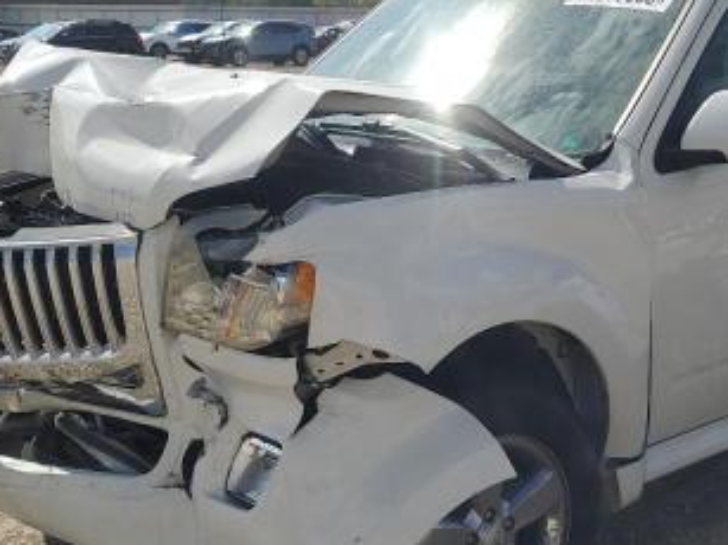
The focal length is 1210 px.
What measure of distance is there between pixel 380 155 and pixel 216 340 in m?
0.85

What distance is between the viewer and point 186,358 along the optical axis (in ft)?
9.46

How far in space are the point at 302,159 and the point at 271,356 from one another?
0.71 m

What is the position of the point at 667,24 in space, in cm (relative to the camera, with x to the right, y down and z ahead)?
(93, -76, 370)

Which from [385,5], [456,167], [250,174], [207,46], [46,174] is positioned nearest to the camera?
[250,174]

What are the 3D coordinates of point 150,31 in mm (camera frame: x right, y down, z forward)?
(-8554, -9698, 50684)

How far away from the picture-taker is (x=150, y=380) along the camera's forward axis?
2.91m

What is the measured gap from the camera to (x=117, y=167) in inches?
116

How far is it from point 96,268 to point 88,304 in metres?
0.10

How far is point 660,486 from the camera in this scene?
454 centimetres

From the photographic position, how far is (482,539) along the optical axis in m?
3.09

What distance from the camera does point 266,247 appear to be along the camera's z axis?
8.89 feet

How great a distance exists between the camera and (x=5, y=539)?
4.26 meters

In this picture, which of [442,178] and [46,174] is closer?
[442,178]

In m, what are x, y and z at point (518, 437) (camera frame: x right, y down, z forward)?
(0.40, 0.43, 3.10)

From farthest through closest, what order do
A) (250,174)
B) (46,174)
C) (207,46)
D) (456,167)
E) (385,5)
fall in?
1. (207,46)
2. (385,5)
3. (46,174)
4. (456,167)
5. (250,174)

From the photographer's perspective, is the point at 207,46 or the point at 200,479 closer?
the point at 200,479

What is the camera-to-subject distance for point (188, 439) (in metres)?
2.90

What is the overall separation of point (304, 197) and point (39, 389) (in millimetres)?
818

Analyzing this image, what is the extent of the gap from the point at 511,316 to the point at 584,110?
921mm

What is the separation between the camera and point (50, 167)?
3.60m

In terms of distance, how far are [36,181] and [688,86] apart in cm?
209

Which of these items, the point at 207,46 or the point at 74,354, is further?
the point at 207,46
